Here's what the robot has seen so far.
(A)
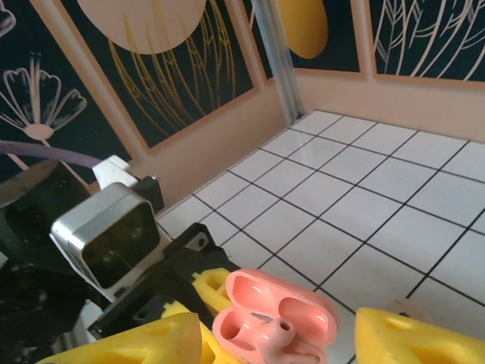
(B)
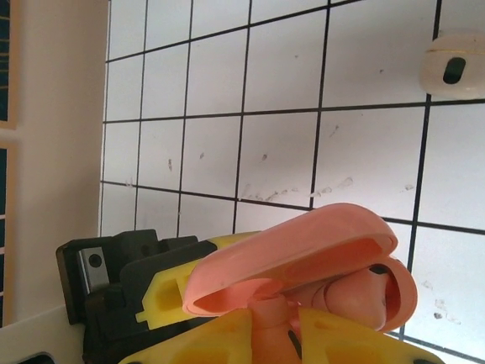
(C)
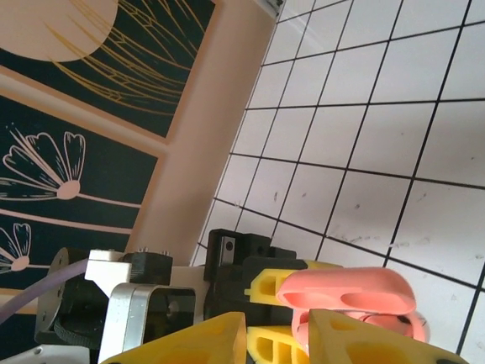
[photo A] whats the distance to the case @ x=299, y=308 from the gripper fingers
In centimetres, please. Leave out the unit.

6.2

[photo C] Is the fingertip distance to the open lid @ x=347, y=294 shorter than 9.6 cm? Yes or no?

yes

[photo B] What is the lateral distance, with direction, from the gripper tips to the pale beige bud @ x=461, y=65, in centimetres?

13.7 right

